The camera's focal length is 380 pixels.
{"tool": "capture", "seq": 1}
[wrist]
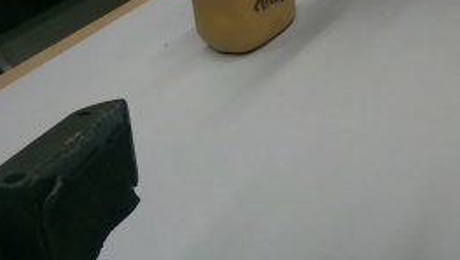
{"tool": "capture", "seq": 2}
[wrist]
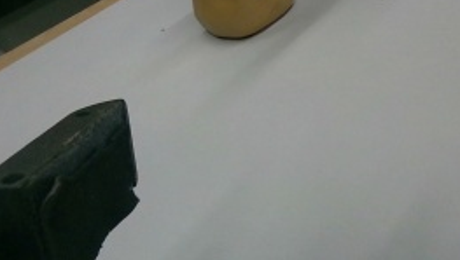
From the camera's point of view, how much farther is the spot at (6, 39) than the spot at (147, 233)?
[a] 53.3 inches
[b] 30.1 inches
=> a
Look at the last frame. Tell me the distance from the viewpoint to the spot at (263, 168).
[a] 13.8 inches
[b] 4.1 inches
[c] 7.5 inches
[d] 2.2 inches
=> c
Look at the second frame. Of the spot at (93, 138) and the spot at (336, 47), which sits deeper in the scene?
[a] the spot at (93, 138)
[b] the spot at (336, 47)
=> b
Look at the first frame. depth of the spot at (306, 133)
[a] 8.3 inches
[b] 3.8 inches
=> a
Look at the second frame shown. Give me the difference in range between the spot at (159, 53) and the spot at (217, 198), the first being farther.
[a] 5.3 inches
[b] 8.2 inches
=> a
